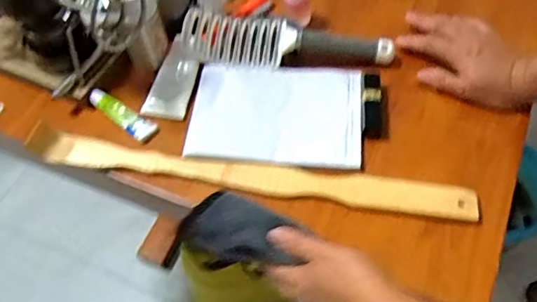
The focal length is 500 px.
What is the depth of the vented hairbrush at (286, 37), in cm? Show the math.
Edge pixels: (180, 31), (393, 60)
Actual size across the view ≈ 26.1 cm
Size in pixels = √((393 − 180)² + (60 − 31)²) = 215 px
Depth = focal length × actual size ÷ size in pixels = 500 × 26.1 ÷ 215 = 60.7 cm
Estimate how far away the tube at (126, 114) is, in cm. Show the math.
Edge pixels: (89, 94), (153, 135)
Actual size across the view ≈ 8.8 cm
Size in pixels = √((153 − 89)² + (135 − 94)²) = 76 px
Depth = focal length × actual size ÷ size in pixels = 500 × 8.8 ÷ 76 = 57.9 cm
